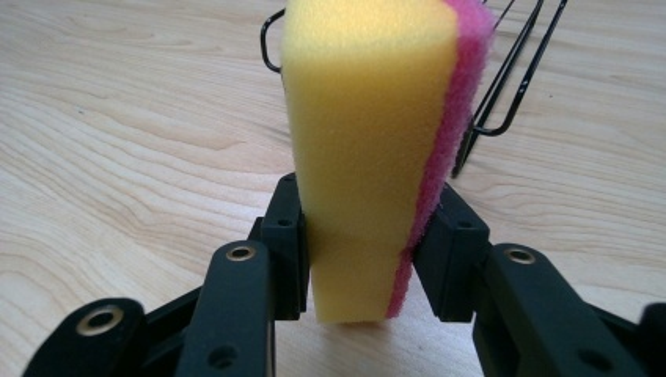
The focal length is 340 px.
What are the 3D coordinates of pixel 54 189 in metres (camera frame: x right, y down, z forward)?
(-0.167, 0.001, 0.204)

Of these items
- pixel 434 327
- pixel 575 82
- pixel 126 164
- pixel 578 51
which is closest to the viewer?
pixel 434 327

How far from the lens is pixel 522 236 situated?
15.9 centimetres

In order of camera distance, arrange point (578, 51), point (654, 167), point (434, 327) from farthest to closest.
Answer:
1. point (578, 51)
2. point (654, 167)
3. point (434, 327)

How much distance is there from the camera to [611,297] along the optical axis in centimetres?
13.8

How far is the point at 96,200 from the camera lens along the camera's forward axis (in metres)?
0.20

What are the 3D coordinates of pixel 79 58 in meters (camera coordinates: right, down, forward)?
(-0.236, -0.121, 0.316)

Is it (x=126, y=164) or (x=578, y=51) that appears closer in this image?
(x=126, y=164)

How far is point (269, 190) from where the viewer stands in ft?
0.62

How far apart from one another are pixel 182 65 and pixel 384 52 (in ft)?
0.97

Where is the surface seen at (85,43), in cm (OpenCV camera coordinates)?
(-24.6, -14.4, 33.7)

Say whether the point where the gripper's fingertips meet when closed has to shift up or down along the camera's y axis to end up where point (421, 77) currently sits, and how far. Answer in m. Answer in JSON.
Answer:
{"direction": "up", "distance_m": 0.021}

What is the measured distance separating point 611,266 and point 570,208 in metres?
0.03

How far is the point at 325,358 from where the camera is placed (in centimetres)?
13.0

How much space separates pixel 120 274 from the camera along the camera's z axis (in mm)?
162

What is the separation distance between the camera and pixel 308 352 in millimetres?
132

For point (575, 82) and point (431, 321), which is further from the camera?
point (575, 82)

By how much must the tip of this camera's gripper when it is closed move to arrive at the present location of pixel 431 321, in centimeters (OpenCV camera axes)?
(3.1, 4.7, 2.5)

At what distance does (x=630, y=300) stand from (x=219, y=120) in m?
0.24

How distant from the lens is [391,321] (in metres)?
0.14

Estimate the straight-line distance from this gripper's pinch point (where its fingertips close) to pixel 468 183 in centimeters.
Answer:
9.5

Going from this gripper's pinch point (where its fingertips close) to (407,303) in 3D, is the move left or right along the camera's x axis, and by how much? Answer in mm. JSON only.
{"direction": "right", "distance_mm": 22}

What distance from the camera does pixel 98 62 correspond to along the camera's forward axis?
0.31 m

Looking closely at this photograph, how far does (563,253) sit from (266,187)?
0.15 m

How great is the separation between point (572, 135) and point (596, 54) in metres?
0.11

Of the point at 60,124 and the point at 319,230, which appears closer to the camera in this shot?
the point at 319,230

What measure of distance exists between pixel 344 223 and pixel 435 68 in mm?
37
